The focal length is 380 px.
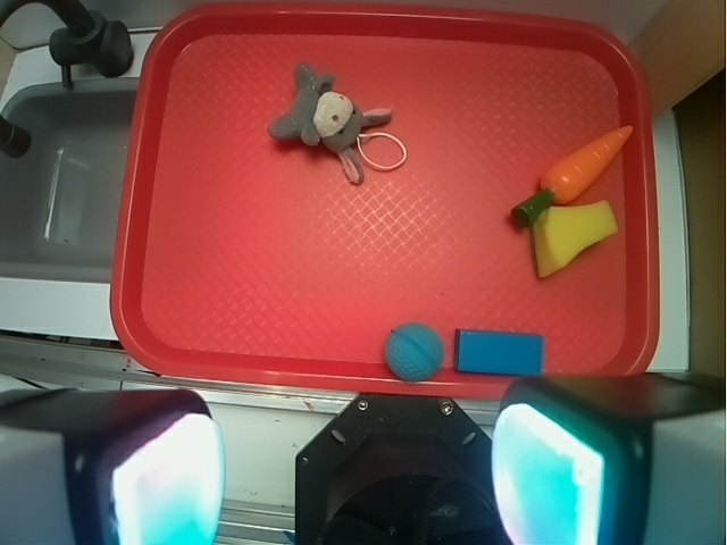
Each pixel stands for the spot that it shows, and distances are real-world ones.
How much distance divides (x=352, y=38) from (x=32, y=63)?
1.023 feet

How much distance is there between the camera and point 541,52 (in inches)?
11.62

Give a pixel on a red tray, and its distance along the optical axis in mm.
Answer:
(172,262), 286 mm

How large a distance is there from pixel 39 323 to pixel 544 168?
428mm

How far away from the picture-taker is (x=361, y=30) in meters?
0.293

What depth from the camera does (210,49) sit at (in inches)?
11.93

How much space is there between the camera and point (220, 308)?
0.280 metres

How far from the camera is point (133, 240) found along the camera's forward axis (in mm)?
282

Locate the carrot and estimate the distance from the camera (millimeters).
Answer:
(583,167), 262 millimeters

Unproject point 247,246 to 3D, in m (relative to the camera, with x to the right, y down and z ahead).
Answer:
(-0.074, -0.023, 0.283)

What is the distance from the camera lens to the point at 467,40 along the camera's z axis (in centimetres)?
29.4

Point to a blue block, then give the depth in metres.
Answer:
(499,351), 0.255 metres

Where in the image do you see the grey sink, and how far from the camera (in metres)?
(57,193), 0.311 metres

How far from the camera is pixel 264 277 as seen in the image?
280 mm

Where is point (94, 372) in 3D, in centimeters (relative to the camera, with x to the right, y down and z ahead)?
(-20.1, 7.6, 28.9)

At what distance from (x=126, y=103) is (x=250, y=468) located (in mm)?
318

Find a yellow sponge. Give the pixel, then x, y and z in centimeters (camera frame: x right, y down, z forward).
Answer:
(571, 236), at (15.7, -2.9, 25.4)

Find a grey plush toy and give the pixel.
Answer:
(320, 115)

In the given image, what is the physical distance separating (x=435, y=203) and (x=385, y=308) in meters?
0.087

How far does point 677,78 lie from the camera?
0.248 m
